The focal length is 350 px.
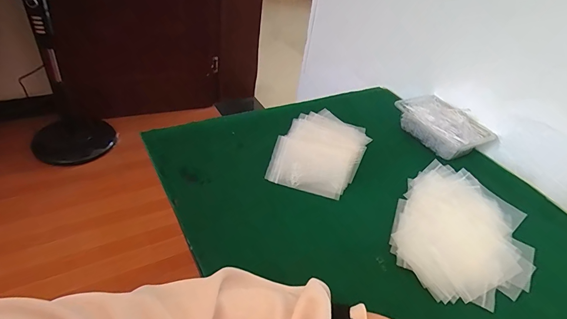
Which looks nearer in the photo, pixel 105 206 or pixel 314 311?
pixel 314 311

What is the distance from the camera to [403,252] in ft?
1.594

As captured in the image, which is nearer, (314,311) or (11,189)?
(314,311)

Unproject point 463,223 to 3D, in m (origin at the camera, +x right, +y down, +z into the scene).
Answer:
(0.275, 0.099, 0.529)

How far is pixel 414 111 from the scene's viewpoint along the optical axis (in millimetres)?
724

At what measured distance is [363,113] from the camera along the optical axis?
0.782 meters

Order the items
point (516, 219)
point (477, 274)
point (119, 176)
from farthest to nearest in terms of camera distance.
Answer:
point (119, 176) → point (516, 219) → point (477, 274)

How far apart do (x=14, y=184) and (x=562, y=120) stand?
176.8cm

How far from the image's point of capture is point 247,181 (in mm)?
577

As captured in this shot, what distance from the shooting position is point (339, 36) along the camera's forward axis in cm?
102.6

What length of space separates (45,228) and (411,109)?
1.347 metres

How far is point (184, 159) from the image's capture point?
56.9 cm

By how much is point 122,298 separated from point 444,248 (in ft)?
1.369

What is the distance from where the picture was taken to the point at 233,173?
1.911 feet

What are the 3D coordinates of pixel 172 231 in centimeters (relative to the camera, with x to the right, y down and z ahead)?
(-44.1, 28.4, 137.7)

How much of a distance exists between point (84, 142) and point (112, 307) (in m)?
1.553

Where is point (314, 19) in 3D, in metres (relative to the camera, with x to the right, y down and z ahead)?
(0.095, -0.431, 1.067)

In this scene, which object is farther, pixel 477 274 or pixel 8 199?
pixel 8 199

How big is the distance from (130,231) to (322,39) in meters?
1.001

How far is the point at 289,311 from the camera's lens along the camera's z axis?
1.106 ft

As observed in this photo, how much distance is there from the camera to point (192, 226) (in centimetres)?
51.8

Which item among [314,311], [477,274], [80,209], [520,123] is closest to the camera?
[314,311]

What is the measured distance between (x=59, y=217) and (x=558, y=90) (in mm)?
1562
